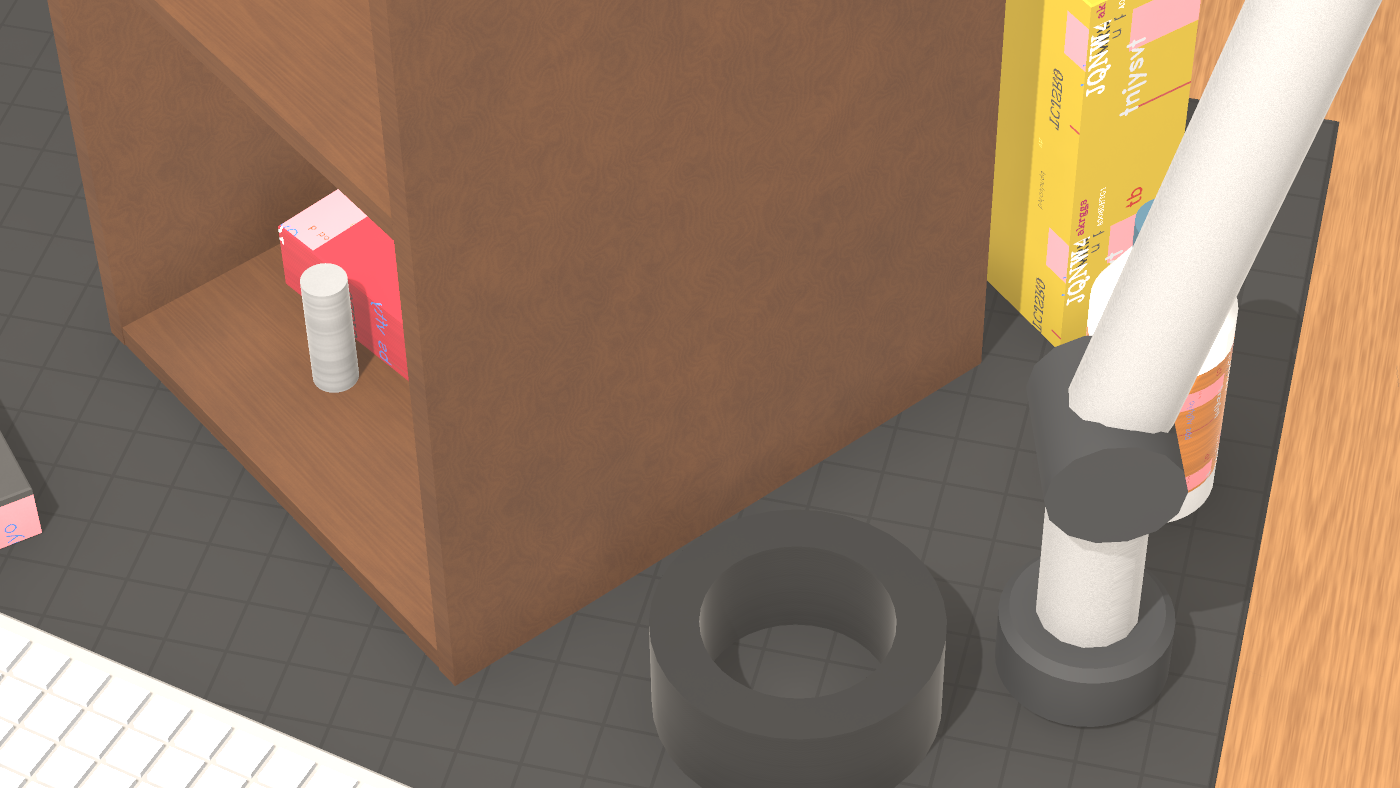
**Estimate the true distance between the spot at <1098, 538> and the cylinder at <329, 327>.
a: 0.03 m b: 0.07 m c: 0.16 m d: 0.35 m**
d

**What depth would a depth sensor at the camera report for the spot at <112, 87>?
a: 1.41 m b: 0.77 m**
a

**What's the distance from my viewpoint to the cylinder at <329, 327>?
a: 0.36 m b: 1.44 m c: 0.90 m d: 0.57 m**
b

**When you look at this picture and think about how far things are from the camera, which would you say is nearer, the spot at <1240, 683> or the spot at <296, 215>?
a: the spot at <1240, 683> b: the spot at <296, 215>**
b

